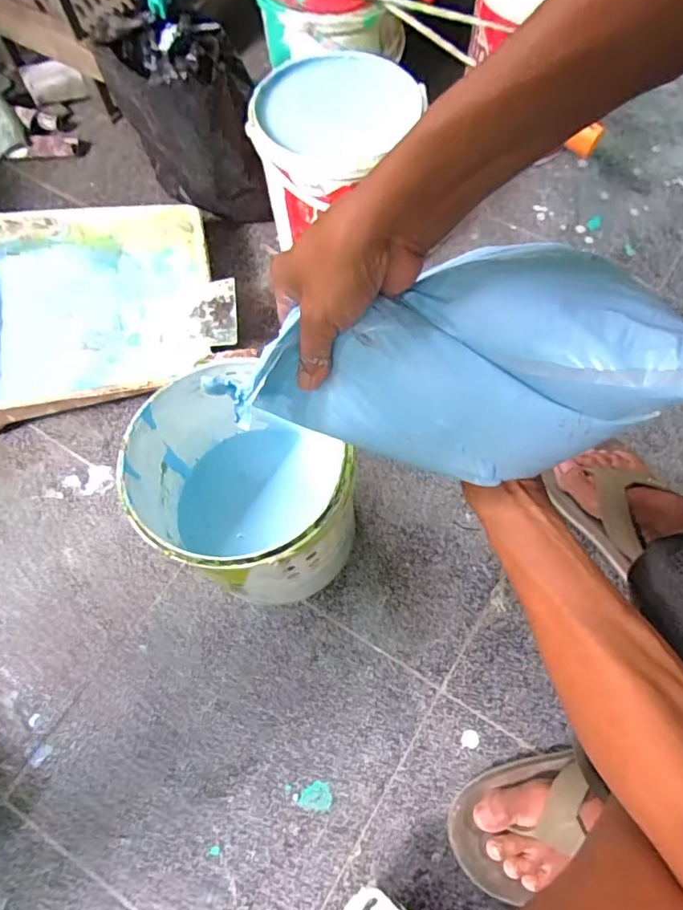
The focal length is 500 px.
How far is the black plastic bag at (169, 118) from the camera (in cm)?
63.1
